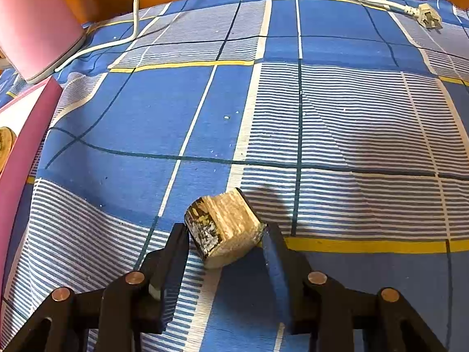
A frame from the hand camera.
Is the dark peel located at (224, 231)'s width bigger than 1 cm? Yes
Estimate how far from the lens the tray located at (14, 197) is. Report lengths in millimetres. Around 160 mm
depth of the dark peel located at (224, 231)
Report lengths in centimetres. Around 10.2 cm
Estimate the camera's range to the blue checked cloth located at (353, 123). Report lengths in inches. Around 6.0 in
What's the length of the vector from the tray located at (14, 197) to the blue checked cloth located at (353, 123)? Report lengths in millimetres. Around 276 mm
